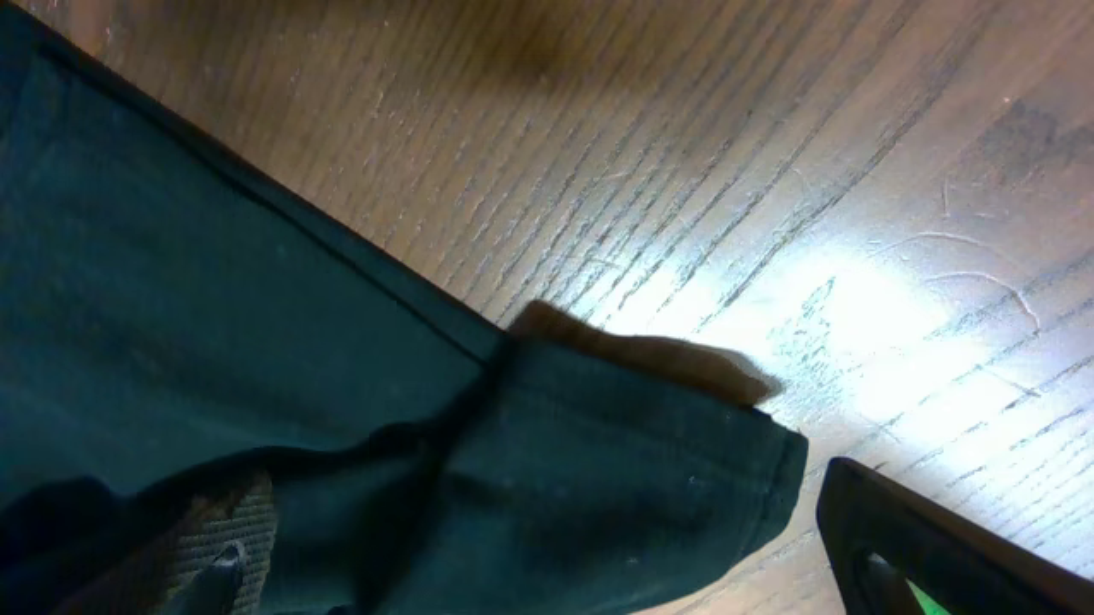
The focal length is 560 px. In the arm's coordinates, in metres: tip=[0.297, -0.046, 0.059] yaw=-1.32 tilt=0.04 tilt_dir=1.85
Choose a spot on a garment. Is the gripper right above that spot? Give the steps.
Garment: at (510, 479)
Where the gripper would land: (554, 319)
Gap right in the picture ~ -0.012 m
Gap up in the picture ~ -0.044 m
Picture right, in the arm's axes = (cos(yaw), sin(yaw)) = (cos(-1.32), sin(-1.32)) = (0.248, -0.969)
Picture up, in the arm's axes = (-sin(yaw), cos(yaw)) = (0.969, 0.248)
Move = gap right * picture right + gap up * picture up = -0.012 * (0.248, -0.969) + (-0.044) * (0.969, 0.248) = (-0.046, 0.001) m
New position = tip + move = (0.297, -0.046) + (-0.046, 0.001) = (0.251, -0.045) m
Distance to move = sqrt((-0.046)**2 + 0.001**2) = 0.046 m
Lined up (within 0.02 m)? 0.046 >= 0.02, so no
